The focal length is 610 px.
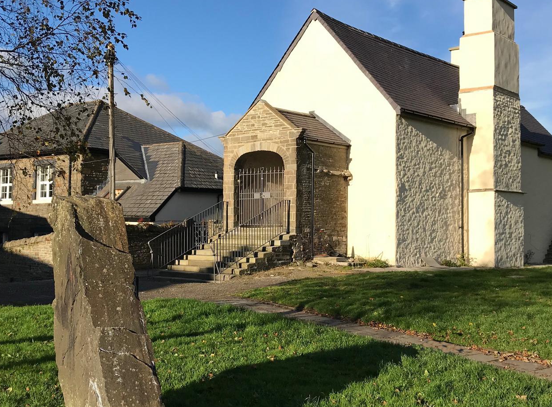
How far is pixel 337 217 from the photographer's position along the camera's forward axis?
1971cm

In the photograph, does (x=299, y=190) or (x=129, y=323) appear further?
(x=299, y=190)

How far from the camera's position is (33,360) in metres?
6.62

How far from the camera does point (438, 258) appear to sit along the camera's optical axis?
21058 mm

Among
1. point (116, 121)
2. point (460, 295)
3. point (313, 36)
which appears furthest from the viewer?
point (116, 121)

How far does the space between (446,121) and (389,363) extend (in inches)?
613

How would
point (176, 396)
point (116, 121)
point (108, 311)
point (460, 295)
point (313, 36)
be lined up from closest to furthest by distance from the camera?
1. point (108, 311)
2. point (176, 396)
3. point (460, 295)
4. point (313, 36)
5. point (116, 121)

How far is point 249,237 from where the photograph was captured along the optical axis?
60.3 ft

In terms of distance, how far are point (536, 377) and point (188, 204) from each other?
18.0 metres

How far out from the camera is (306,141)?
1844cm

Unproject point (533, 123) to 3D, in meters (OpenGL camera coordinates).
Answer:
(12.83, 4.03, -31.03)

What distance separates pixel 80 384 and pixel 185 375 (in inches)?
80.5

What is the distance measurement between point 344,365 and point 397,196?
12.8 metres

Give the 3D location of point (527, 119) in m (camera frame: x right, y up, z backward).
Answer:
(12.45, 4.15, -30.79)

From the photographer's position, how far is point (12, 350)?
275 inches

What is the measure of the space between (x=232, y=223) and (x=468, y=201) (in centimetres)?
899

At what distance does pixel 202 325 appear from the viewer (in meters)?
8.75

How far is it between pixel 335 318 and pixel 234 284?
470 centimetres

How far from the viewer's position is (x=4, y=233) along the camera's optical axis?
89.9 feet

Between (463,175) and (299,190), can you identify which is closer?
(299,190)

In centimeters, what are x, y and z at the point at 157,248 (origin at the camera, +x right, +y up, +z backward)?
(-385, -145, -1952)

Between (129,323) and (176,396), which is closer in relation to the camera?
(129,323)

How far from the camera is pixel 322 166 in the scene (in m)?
19.2
